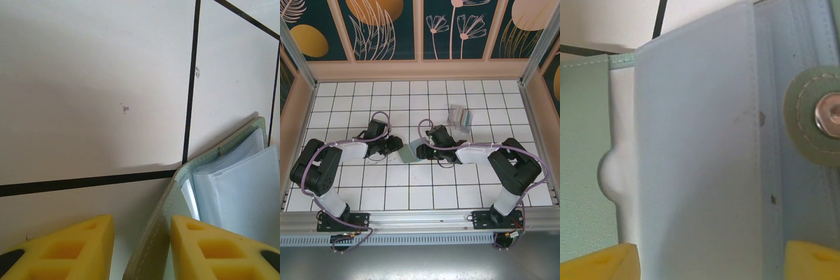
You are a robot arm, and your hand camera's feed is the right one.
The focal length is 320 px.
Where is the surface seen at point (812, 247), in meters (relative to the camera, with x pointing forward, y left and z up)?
(0.083, -0.029, -0.028)

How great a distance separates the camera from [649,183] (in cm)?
11.4

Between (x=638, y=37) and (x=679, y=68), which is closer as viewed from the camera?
(x=679, y=68)

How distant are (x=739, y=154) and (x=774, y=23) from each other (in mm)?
48

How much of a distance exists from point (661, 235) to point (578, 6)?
0.406ft

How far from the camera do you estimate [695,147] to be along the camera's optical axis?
0.10 meters

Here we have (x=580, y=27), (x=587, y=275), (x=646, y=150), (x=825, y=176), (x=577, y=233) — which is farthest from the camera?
(x=580, y=27)

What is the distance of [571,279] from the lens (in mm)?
71

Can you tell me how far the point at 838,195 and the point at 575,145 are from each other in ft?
0.36

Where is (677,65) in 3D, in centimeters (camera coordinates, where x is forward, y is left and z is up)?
(10.6, 0.7, 2.5)

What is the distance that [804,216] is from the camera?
93mm

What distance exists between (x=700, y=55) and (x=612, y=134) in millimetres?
64

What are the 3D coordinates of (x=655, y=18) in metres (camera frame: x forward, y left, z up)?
(0.137, 0.019, 0.052)

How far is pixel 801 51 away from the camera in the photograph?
10.2 cm

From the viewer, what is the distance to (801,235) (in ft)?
0.31

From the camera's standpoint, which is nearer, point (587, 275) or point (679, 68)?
point (587, 275)

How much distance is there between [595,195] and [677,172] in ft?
0.18

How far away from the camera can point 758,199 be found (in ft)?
0.29

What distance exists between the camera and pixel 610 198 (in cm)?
14.0

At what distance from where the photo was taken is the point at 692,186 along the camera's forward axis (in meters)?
0.10

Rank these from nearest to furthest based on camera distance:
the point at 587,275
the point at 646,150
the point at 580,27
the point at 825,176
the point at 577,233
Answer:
the point at 587,275 → the point at 825,176 → the point at 646,150 → the point at 577,233 → the point at 580,27

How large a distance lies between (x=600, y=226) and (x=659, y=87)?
2.67 inches
